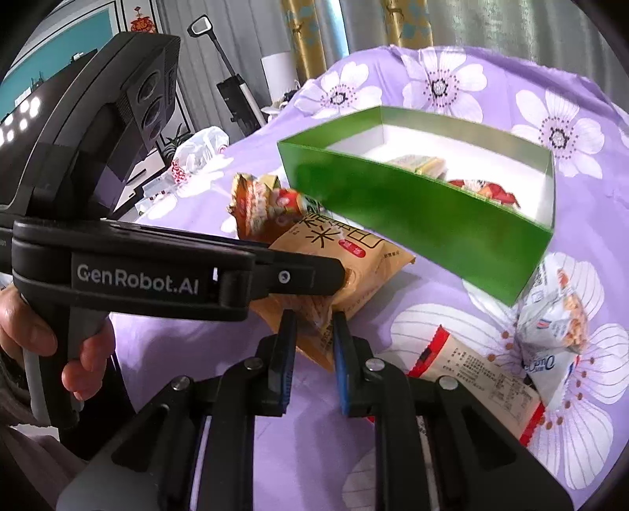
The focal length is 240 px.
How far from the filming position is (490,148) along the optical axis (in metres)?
0.22

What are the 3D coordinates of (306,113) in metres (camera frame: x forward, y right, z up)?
(0.548, -0.024, 0.372)

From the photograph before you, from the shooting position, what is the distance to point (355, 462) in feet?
0.29

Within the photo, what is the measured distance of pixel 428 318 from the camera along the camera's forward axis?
0.467ft

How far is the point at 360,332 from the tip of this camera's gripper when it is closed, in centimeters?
3.5

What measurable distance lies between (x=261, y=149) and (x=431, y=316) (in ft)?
1.38

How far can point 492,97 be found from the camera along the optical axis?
32.4cm

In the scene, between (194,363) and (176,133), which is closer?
(194,363)

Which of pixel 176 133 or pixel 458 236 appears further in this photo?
pixel 176 133

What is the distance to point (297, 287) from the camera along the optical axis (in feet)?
0.32

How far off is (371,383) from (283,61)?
4.205 ft

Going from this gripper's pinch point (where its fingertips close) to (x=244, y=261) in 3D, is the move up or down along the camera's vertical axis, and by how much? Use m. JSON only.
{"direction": "up", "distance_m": 0.035}

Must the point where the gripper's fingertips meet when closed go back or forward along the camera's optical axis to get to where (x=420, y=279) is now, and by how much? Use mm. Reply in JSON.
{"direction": "forward", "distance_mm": 38}

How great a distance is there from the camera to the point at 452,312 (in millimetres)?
141

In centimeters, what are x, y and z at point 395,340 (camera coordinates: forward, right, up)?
(13.8, 4.9, -5.2)

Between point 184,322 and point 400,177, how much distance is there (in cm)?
19.9

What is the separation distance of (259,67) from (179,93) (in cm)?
121.3

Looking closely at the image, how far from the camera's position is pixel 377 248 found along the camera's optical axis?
0.426 feet

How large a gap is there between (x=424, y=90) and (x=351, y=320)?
1.793ft

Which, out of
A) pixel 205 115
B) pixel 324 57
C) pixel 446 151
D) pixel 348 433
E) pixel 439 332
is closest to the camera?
pixel 348 433

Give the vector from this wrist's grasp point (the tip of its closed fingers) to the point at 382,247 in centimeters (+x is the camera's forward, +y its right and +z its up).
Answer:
(0.2, 3.6, 4.2)

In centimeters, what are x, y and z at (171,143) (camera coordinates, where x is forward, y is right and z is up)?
(182.2, -138.4, 108.8)

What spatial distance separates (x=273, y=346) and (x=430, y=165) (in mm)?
236

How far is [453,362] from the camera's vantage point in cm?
11.0

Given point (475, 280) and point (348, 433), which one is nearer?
point (348, 433)

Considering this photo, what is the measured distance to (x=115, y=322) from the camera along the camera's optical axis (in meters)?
0.19

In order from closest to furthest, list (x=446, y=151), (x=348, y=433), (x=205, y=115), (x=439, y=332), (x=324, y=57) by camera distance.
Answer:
1. (x=348, y=433)
2. (x=439, y=332)
3. (x=446, y=151)
4. (x=324, y=57)
5. (x=205, y=115)
